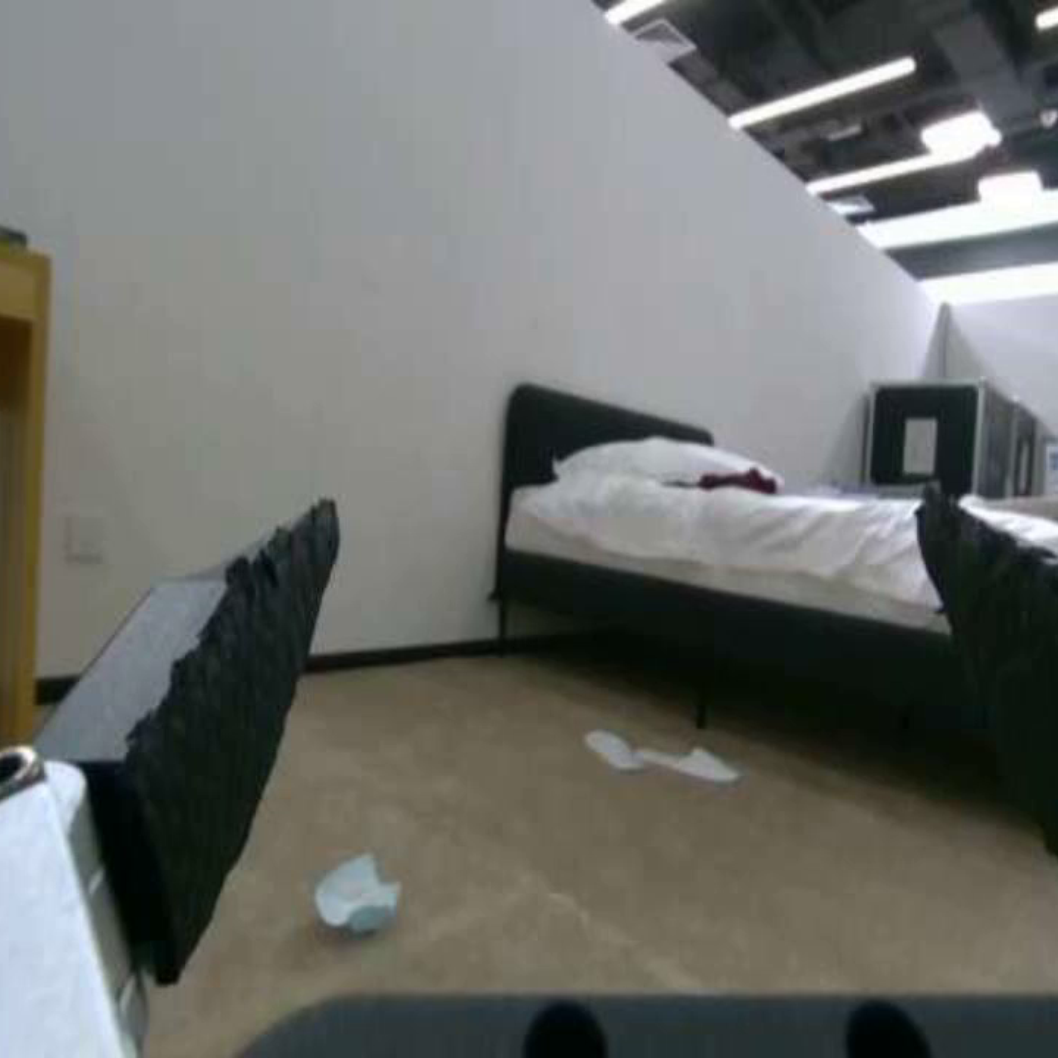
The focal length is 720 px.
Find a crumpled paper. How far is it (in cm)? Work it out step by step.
Pixel: (354, 897)
Edge pixels: (329, 871), (382, 927)
Size in pixels = sqrt((382 - 329)^2 + (927 - 871)^2) = 77 px
Real size: about 10.4 cm
Depth = focal length * real size / size in pixels = 720 * 10.4 / 77 = 97.2 cm
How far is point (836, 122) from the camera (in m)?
7.010
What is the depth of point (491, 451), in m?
2.782
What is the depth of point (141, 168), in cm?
190.9
